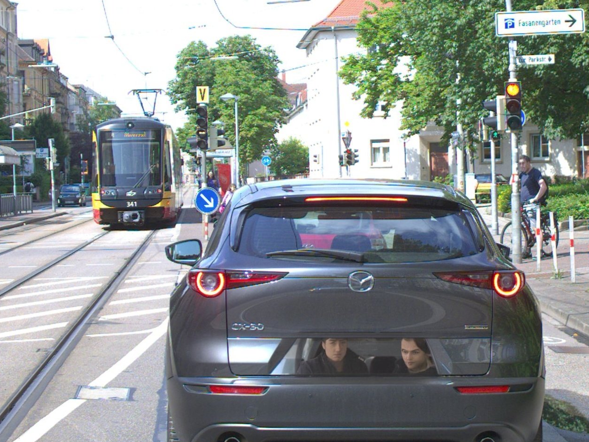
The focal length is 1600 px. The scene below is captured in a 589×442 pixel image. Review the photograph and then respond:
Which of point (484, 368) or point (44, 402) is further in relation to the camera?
point (44, 402)

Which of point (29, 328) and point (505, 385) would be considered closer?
point (505, 385)

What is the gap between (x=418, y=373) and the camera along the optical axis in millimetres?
7167

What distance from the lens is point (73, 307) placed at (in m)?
18.9

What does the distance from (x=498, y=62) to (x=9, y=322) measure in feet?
111

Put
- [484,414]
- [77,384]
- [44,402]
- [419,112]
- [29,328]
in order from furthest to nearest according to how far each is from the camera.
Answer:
[419,112], [29,328], [77,384], [44,402], [484,414]

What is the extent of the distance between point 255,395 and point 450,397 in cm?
86

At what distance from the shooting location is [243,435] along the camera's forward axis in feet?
23.0

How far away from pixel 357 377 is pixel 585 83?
44.6 meters

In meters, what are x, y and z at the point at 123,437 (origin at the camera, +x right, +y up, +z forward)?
(-1.01, -1.28, 9.54)

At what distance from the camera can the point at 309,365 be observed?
6.86 m

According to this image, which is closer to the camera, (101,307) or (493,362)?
(493,362)

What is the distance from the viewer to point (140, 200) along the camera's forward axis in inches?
1920

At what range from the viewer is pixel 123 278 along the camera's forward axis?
24573 millimetres

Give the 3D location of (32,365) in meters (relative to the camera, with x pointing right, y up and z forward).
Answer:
(-2.15, -1.18, 13.23)

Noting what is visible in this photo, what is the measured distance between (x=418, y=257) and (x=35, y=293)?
14.7 meters

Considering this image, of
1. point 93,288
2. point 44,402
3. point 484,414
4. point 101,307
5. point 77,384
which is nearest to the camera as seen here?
point 484,414

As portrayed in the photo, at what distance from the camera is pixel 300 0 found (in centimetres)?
6138

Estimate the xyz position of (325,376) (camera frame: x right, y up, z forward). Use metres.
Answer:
(0.14, -0.70, 7.23)

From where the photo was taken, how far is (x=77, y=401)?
1120 cm

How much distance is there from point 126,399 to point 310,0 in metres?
51.0

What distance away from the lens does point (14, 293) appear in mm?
21813

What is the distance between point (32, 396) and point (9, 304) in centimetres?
871
